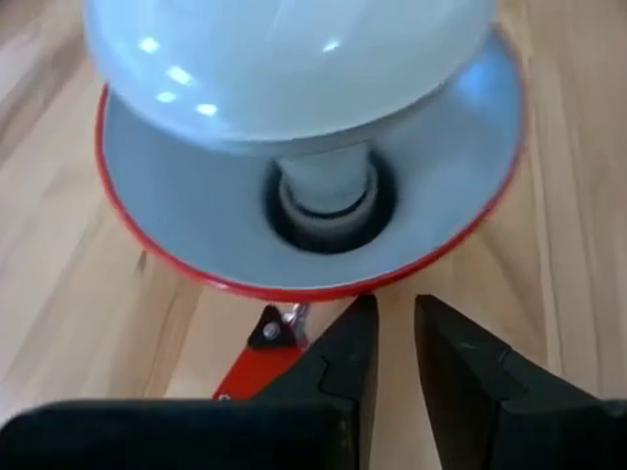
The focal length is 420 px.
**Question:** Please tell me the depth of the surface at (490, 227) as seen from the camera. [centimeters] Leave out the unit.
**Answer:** 23.7

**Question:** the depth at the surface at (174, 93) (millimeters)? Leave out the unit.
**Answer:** 81

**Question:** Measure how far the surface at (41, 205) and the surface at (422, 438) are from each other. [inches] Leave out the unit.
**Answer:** 11.3

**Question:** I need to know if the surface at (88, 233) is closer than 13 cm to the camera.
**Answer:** Nope

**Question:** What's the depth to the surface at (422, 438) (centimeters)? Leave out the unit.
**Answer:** 18.7

